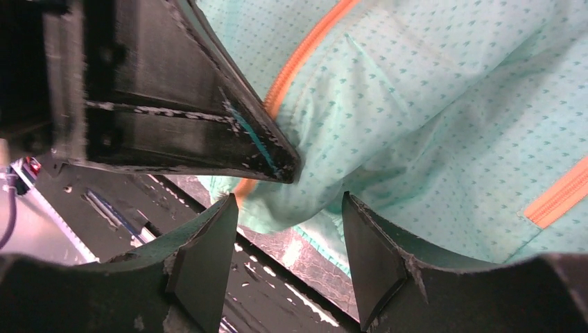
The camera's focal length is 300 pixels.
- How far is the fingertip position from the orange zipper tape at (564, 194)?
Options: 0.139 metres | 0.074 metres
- 0.139 metres
